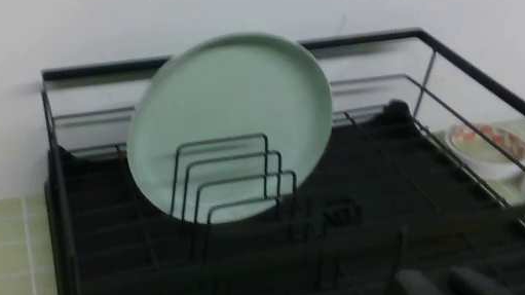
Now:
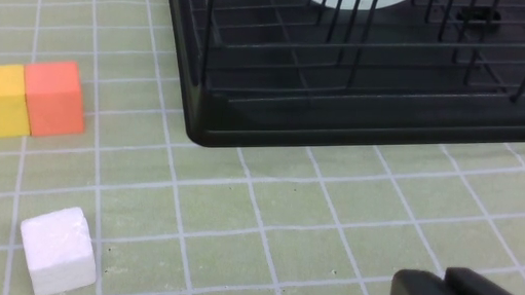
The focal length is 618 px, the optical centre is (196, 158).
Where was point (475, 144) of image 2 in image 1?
out of view
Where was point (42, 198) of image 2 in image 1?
out of view
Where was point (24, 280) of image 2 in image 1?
out of view
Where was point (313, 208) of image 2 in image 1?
out of view
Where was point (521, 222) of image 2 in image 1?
out of view
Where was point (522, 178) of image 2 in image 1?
out of view
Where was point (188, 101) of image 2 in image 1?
out of view
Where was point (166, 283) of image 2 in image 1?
out of view
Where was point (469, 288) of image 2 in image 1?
on the gripper
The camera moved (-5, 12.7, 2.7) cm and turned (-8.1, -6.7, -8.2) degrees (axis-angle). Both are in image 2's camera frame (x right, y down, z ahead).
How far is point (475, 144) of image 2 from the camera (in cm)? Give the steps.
In image 1: out of view, so can't triangulate
Depth: about 47.7 cm
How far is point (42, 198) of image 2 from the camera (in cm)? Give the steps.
In image 1: out of view, so can't triangulate
Depth: about 40.3 cm
